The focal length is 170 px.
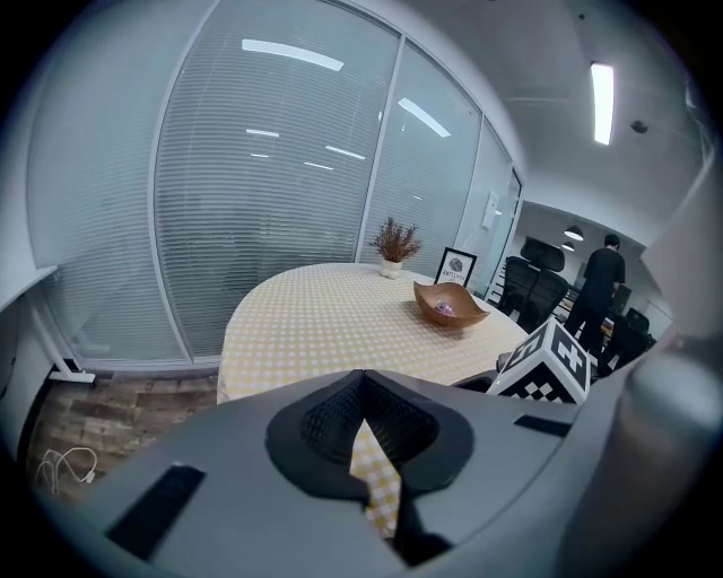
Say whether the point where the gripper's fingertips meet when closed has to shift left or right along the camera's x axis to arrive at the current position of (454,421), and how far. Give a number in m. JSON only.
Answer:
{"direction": "right", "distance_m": 0.025}

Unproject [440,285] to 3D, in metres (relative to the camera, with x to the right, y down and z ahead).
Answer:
(0.283, -0.013, 0.585)

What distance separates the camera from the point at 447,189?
1185 millimetres

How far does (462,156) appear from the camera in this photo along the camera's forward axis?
111.5 centimetres

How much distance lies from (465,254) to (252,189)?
100.5 centimetres

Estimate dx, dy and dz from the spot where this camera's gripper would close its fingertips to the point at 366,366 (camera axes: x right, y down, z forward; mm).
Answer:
(1, 87, 182)

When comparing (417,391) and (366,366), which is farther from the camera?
(366,366)

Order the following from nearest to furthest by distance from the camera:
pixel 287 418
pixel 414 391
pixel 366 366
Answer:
pixel 287 418, pixel 414 391, pixel 366 366

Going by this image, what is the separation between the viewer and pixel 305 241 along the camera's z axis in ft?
2.808

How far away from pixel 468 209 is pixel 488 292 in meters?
2.227

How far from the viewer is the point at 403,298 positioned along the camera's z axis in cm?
60.6

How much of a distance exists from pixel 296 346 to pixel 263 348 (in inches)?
2.40

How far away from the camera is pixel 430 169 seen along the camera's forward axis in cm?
102.9

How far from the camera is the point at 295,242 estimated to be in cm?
83.0

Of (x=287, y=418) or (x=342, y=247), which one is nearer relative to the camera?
(x=287, y=418)

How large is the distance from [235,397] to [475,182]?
2.102 metres

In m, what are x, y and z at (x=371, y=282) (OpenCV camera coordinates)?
(0.039, -0.024, 0.693)

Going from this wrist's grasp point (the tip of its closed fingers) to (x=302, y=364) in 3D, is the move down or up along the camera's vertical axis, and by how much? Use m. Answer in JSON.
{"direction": "down", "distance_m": 0.076}

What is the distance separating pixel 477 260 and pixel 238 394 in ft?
8.275

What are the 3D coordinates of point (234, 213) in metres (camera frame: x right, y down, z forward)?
(-0.572, -0.337, 0.627)

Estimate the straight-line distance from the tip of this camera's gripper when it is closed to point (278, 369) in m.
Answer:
0.212

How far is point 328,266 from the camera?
0.780 meters

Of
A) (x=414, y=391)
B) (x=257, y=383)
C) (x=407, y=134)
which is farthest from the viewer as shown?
(x=407, y=134)

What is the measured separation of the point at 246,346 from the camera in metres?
0.272

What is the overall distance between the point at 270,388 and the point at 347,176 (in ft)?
3.144

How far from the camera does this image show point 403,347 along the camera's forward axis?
14.13 inches

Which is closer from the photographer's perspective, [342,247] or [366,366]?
[366,366]
